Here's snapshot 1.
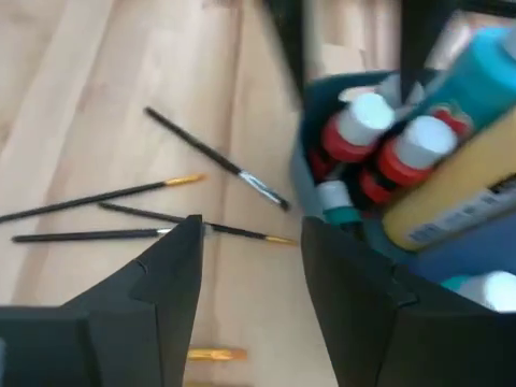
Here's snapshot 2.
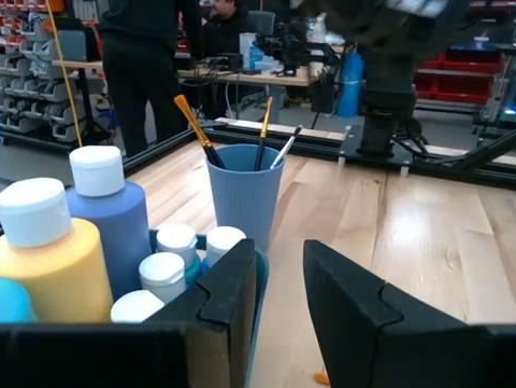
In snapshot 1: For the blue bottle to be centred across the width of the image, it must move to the left.
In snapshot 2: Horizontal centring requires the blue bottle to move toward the right.
